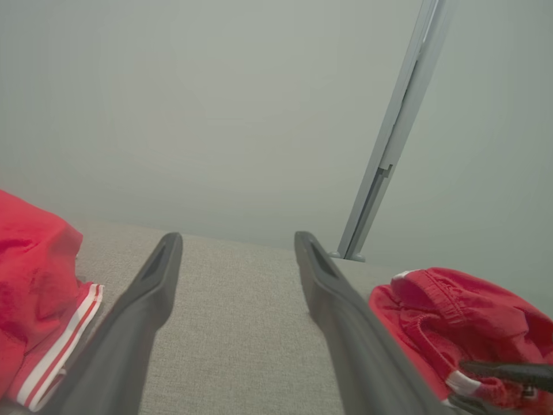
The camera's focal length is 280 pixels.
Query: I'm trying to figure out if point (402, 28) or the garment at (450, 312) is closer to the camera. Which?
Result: garment at (450, 312)
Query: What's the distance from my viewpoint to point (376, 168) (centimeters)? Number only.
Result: 74
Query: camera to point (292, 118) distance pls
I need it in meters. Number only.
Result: 0.67
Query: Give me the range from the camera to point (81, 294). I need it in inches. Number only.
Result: 10
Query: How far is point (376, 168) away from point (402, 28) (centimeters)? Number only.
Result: 31
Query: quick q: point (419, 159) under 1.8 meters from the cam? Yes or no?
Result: yes
